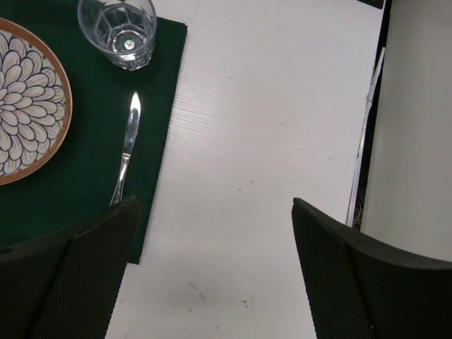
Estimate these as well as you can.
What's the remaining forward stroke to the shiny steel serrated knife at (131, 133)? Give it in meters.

0.21

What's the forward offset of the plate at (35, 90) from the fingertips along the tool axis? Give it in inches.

9

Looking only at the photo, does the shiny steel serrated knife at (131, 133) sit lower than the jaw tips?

No.

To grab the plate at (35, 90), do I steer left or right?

left

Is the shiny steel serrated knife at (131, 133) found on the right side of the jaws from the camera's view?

No.

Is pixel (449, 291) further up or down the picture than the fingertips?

Down.

